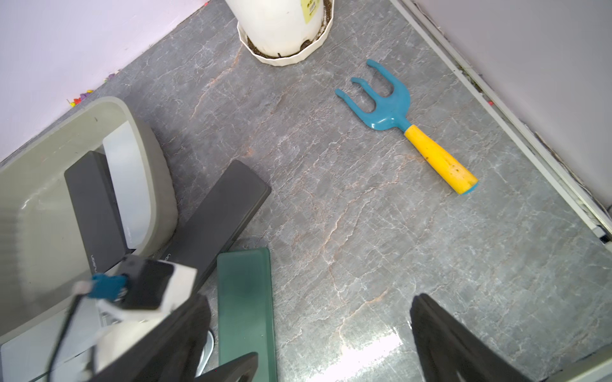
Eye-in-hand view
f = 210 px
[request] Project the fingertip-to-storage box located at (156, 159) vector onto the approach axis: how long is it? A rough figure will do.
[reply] 25 centimeters
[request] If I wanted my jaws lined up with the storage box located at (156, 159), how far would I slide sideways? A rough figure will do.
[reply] left 24 centimeters
